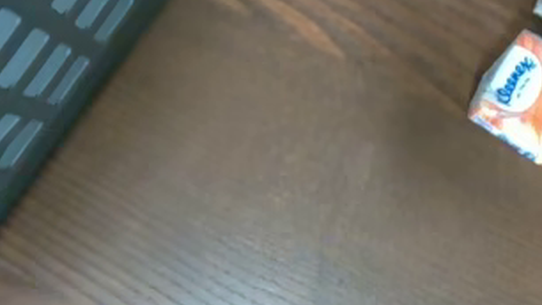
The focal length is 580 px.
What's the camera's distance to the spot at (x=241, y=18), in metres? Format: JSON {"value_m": 0.337}
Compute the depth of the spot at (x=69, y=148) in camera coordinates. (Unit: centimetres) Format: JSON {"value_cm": 34.2}
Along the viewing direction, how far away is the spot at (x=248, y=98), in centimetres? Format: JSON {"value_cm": 33.0}
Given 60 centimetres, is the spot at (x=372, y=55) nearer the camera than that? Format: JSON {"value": true}
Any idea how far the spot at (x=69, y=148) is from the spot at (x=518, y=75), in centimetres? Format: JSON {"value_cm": 24.6}
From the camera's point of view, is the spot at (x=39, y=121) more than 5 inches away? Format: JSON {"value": true}
